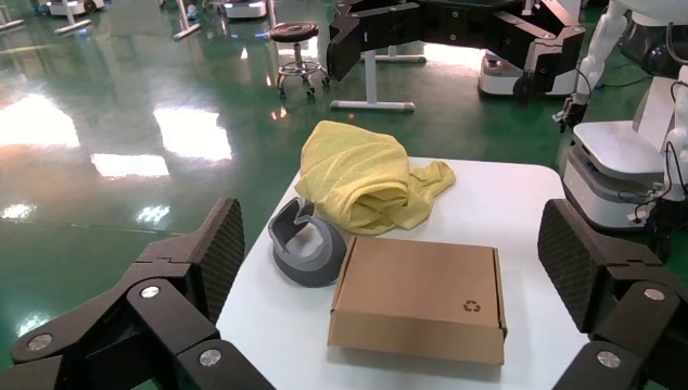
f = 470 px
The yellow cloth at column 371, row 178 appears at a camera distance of 929 millimeters.
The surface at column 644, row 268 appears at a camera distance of 115 millimeters.
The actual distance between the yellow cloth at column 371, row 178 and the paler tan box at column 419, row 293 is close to 312 millimeters.
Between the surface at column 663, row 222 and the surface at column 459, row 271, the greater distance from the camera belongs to the surface at column 663, row 222.
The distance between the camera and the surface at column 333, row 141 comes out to 1047 millimeters.
